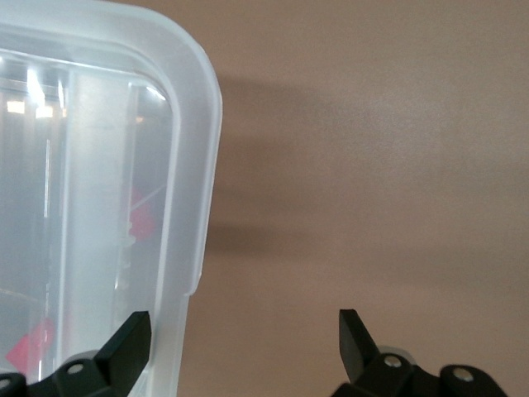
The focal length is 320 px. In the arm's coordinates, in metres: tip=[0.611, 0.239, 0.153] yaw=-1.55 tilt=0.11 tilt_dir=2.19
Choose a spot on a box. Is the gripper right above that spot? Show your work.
Box: at (193, 158)
Spot straight below the gripper: (267, 233)
Error right in the picture ≈ -0.019 m
Error up in the picture ≈ 0.081 m
Picture right, in the arm's axes = (cos(yaw), sin(yaw)) = (cos(-1.55), sin(-1.55)) = (0.021, -1.000)
Picture up, in the arm's axes = (-sin(yaw), cos(yaw)) = (1.000, 0.021)
Move = error right × picture right + error up × picture up = -0.019 × (0.021, -1.000) + 0.081 × (1.000, 0.021) = (0.081, 0.021) m
Goal = tip + move = (0.611, 0.239) + (0.081, 0.021) = (0.692, 0.260) m
Distance to move = √(0.081² + 0.021²) = 0.084 m
Lined up (within 0.02 m)? 0.084 ≥ 0.02, so no
